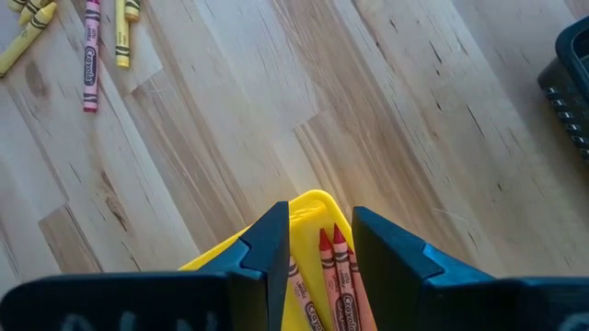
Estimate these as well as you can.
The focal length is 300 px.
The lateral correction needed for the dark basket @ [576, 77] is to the right.
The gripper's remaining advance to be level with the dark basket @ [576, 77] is 0.023 m.
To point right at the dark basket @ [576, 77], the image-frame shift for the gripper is up.
